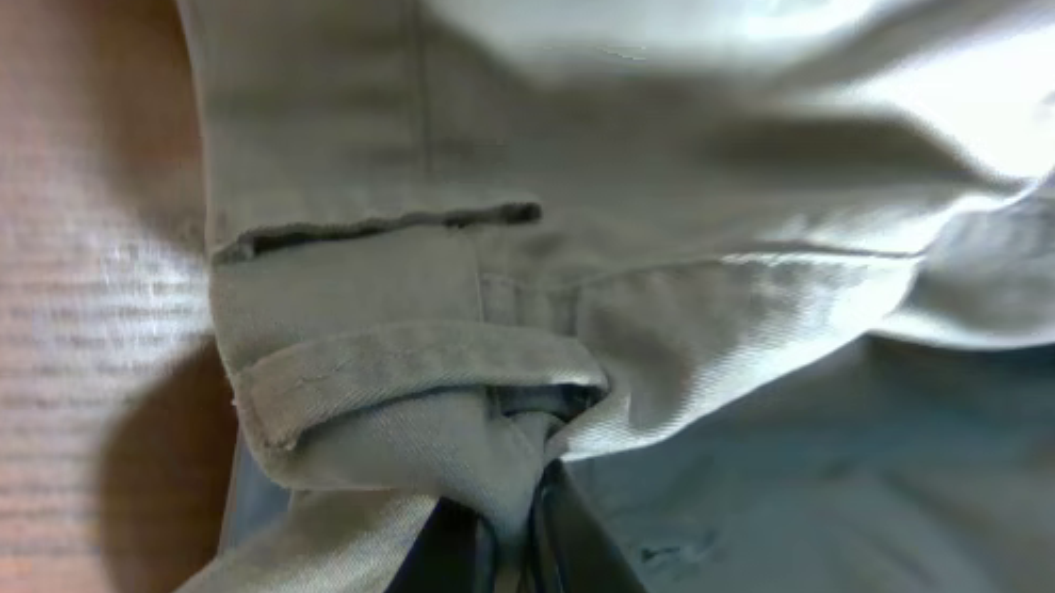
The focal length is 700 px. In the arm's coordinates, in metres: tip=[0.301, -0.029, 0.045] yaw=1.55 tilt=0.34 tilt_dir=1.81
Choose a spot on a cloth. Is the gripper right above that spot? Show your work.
Cloth: pixel (668, 122)
Where the gripper would land: (488, 452)
Error right in the picture ≈ 0.047 m
Error up in the picture ≈ 0.041 m
Picture right, in the arm's axes = (cos(yaw), sin(yaw)) = (cos(1.55), sin(1.55)) = (0.021, 1.000)
Picture up, in the arm's axes = (-sin(yaw), cos(yaw)) = (-1.000, 0.021)
Move = error right × picture right + error up × picture up = 0.047 × (0.021, 1.000) + 0.041 × (-1.000, 0.021) = (-0.040, 0.048) m
New position = tip + move = (0.301, -0.029) + (-0.040, 0.048) = (0.261, 0.019) m
Length of the move = √((-0.040)² + 0.048²) = 0.062 m
Lined up (within 0.02 m)? 0.062 ≥ 0.02, so no
